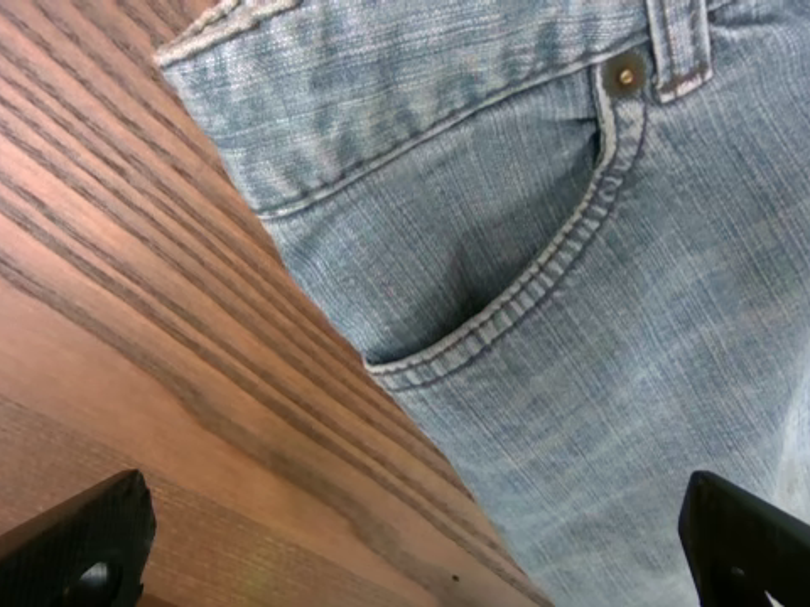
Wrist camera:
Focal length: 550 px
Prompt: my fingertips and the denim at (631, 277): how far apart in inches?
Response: about 3.8 inches

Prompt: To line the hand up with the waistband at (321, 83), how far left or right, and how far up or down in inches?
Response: left: 0.9 inches, then up: 2.5 inches

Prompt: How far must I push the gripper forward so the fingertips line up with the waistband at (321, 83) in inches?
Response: about 2.6 inches

